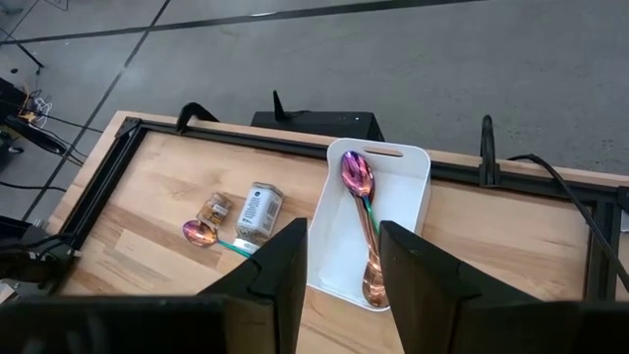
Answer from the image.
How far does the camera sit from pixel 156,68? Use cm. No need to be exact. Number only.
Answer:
271
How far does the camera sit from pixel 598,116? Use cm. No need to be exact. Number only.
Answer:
120
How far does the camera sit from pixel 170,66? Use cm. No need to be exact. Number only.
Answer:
263
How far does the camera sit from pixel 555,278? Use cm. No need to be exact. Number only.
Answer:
35
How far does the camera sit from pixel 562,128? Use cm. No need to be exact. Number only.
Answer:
123
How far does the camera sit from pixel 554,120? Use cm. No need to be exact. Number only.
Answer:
125
